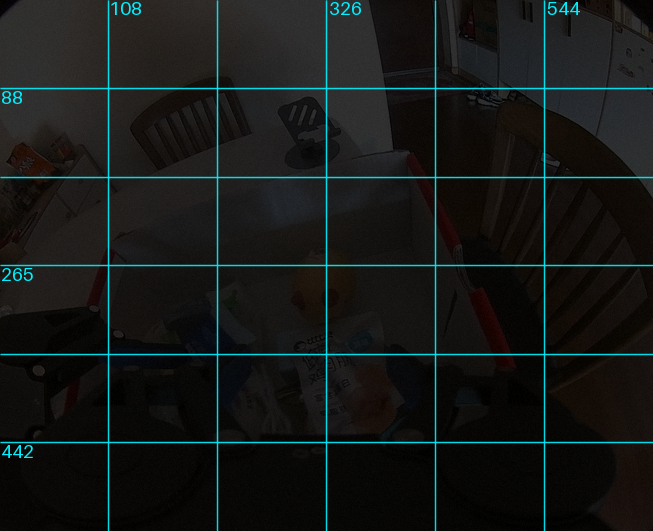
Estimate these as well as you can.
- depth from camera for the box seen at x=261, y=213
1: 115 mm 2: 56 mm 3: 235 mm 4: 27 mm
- 3
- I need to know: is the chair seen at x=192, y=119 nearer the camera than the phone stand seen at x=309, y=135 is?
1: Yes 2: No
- 2
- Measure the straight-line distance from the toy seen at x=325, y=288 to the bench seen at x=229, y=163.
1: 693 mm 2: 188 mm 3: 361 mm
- 3
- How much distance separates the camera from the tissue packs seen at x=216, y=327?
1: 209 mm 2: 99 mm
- 1
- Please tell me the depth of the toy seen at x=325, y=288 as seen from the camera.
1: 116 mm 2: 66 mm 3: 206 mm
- 3
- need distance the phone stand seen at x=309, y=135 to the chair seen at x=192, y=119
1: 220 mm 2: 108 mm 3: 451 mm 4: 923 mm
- 4
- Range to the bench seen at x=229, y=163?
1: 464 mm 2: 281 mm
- 1
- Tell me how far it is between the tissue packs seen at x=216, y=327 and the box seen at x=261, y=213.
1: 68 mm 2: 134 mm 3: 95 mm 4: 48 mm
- 3
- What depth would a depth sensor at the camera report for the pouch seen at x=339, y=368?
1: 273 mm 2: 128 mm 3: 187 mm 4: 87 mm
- 3
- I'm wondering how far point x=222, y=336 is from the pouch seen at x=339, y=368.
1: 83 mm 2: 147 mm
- 1
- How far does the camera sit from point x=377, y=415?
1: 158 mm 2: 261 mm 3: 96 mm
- 1
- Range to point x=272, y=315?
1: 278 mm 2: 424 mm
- 1
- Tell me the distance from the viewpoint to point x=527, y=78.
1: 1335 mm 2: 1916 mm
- 1
